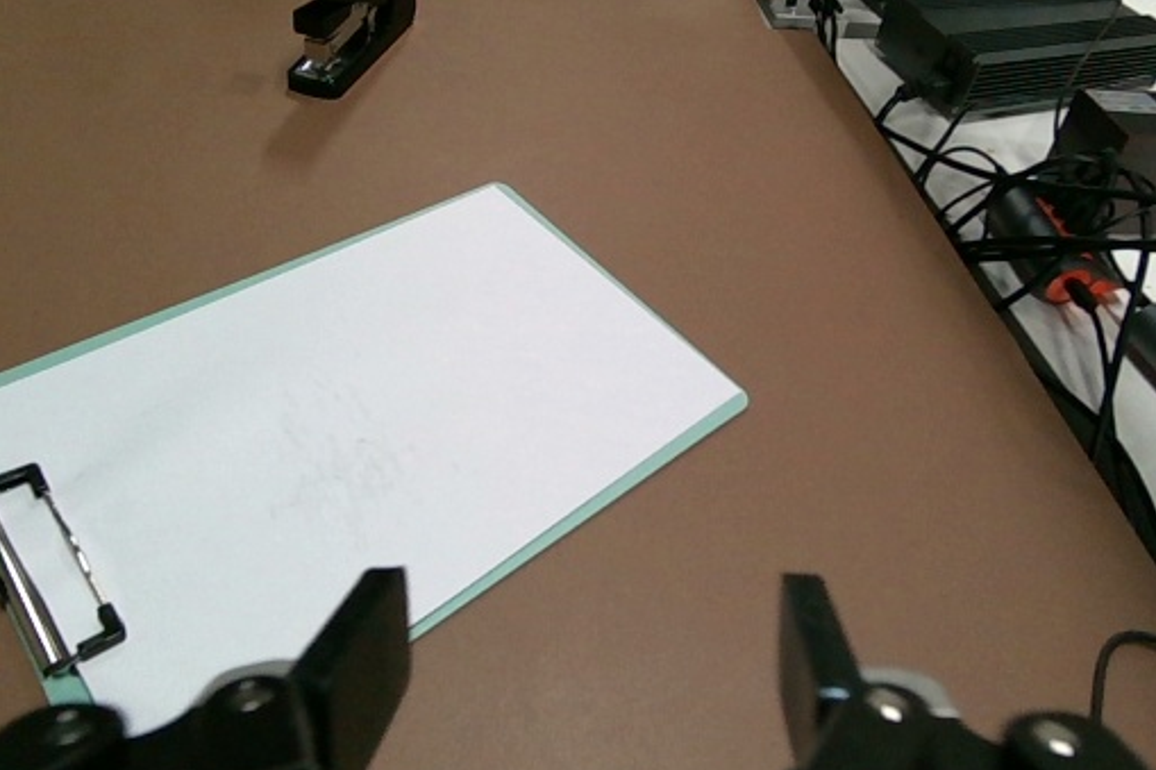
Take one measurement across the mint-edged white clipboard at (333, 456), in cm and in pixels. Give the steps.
Real span ≈ 28.4 cm
Edge pixels: (85, 553), (669, 327)
Span in pixels = √((669 - 85)² + (553 - 327)²) = 626 px
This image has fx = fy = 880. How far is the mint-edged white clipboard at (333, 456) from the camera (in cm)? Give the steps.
Depth = focal length × real span / span in pixels = 880 × 28.4 / 626 = 39.9 cm
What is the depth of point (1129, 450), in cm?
48.1
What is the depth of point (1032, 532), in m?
0.42
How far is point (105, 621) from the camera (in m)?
0.32
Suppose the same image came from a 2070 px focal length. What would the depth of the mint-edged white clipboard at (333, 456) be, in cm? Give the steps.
Depth = focal length × real span / span in pixels = 2070 × 28.4 / 626 = 93.9 cm
